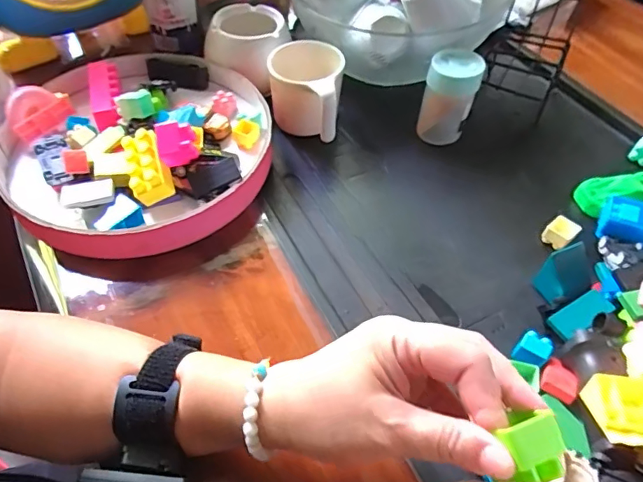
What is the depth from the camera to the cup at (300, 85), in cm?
50.9
